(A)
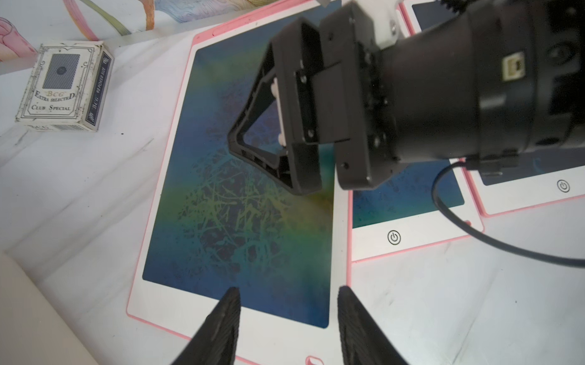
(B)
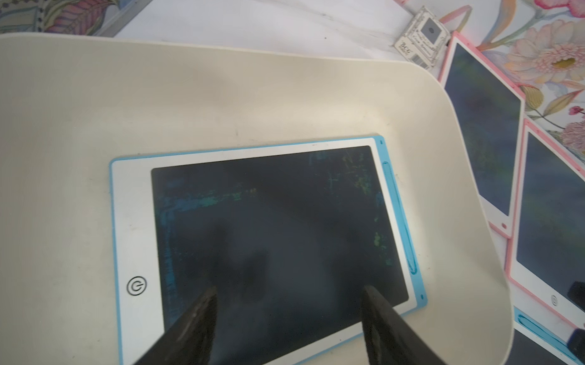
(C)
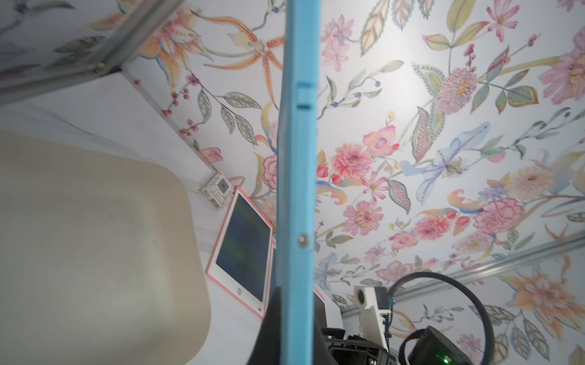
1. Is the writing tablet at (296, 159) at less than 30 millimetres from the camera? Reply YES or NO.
NO
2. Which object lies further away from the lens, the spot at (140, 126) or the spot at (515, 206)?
the spot at (515, 206)
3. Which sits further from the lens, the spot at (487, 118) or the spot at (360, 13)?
the spot at (487, 118)
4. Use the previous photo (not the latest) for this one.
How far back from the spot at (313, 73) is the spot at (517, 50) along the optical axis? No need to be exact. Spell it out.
one hundred seventy-five millimetres
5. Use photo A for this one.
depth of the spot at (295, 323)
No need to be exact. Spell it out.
one hundred twenty-four millimetres
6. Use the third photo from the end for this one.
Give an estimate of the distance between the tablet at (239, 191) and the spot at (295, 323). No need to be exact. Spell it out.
eighty-nine millimetres
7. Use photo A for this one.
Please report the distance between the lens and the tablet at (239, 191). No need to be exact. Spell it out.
one hundred sixty-one millimetres
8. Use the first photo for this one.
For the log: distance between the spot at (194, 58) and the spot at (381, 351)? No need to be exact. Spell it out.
two hundred seventy-two millimetres
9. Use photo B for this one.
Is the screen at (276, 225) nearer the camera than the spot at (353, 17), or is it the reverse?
the screen at (276, 225)
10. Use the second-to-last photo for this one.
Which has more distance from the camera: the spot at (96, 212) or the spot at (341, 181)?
the spot at (341, 181)
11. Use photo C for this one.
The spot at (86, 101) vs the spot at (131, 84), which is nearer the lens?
the spot at (86, 101)
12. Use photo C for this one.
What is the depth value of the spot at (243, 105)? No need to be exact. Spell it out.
five hundred nineteen millimetres
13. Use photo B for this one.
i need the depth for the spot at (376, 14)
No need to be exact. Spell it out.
three hundred twenty-two millimetres
